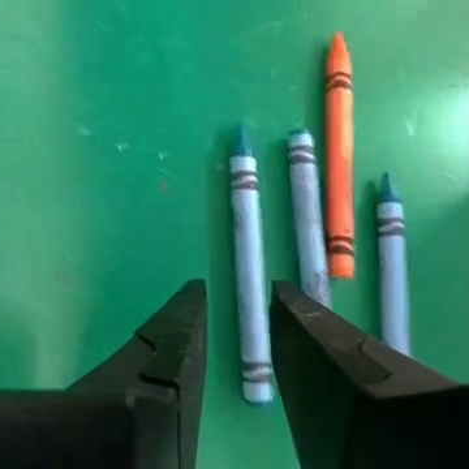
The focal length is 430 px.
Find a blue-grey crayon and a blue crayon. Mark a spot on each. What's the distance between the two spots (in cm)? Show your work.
Blue-grey crayon: at (253, 319), depth: about 13.3 cm
Blue crayon: at (300, 141), depth: about 14.7 cm
Gap across the image: about 6.1 cm
Depth gap = 14.7 - 13.3 = 1.4 cm
Total distance = sqrt(gap across the image^2 + depth gap^2) = sqrt(6.1^2 + 1.4^2) = 6.3 cm
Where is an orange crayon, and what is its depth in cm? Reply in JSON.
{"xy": [340, 69], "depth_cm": 15.5}
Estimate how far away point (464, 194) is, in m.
0.167
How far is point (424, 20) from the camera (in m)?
0.179
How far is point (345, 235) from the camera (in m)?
0.144
